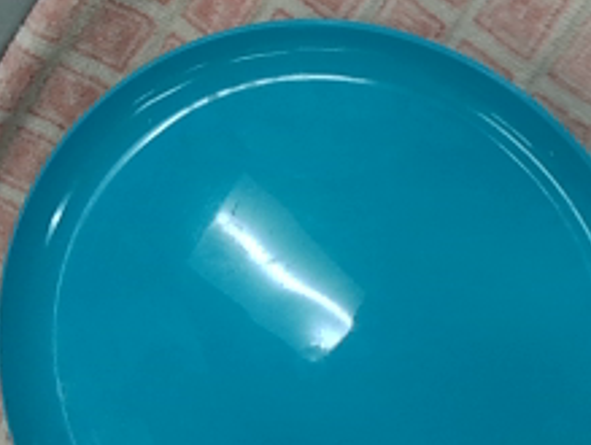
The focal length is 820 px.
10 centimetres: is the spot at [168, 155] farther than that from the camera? Yes.
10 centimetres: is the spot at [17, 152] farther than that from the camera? Yes.
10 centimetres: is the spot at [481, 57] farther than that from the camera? Yes.
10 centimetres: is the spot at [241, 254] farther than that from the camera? Yes.
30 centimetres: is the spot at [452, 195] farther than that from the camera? No.
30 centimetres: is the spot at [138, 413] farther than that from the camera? No.
